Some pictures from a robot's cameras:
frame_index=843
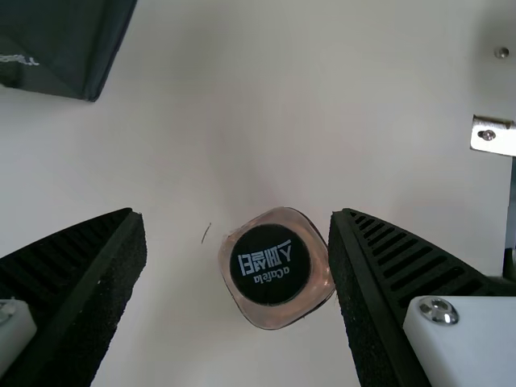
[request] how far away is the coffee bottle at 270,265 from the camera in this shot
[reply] 0.15 meters
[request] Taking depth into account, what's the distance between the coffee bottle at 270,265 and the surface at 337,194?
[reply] 0.19 meters
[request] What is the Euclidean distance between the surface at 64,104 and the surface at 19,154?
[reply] 0.08 meters
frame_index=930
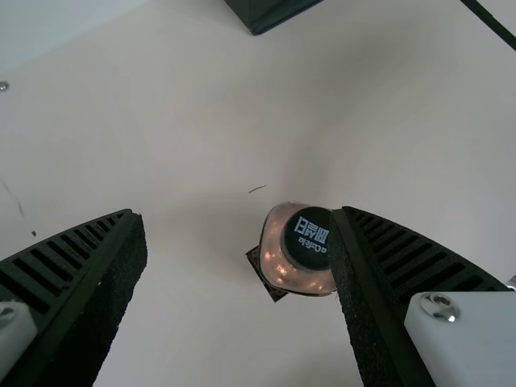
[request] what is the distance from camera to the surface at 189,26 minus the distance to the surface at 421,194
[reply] 0.07 meters
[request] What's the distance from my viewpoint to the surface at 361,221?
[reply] 0.11 meters
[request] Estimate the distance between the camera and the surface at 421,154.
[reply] 0.38 meters
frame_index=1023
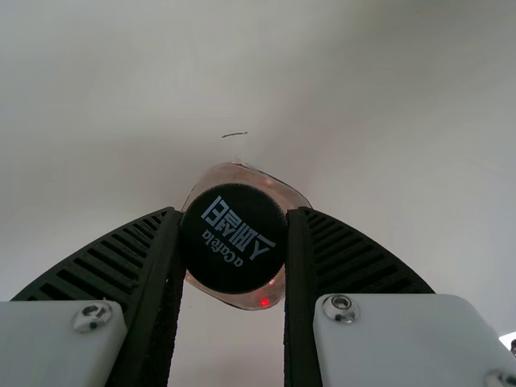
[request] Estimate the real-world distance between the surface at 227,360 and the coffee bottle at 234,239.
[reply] 0.19 meters
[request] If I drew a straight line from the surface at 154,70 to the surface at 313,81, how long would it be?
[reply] 0.15 meters
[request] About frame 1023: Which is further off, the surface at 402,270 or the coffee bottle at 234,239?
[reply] The coffee bottle at 234,239
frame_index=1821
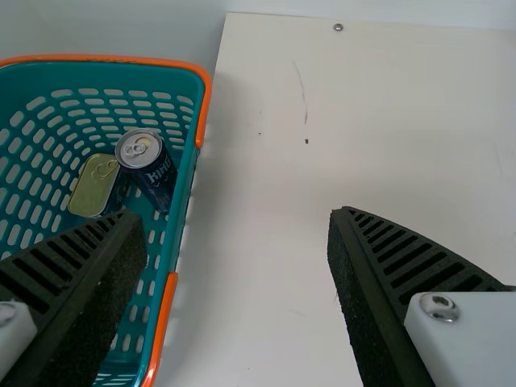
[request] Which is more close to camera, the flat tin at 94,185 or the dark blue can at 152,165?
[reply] The dark blue can
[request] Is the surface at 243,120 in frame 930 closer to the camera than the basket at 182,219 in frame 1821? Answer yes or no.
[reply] No
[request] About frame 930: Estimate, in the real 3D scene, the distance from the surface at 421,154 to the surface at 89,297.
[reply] 0.40 meters
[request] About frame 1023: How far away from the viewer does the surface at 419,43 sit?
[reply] 0.29 meters
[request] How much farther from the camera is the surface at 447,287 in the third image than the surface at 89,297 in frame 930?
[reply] 0.19 meters
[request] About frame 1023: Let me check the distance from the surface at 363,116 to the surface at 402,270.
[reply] 0.22 meters
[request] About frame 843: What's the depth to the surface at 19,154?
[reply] 0.37 meters
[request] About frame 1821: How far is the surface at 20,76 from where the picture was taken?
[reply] 0.38 meters
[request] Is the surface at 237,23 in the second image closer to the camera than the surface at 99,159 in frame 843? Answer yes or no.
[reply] No
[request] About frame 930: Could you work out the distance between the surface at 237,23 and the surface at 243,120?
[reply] 0.15 meters
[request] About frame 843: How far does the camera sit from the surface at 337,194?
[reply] 0.32 meters
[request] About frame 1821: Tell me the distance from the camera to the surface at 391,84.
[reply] 0.42 meters
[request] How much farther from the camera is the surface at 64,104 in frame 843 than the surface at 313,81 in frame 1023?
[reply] 0.10 meters
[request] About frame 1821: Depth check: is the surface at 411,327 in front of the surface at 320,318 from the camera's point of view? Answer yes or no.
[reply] Yes
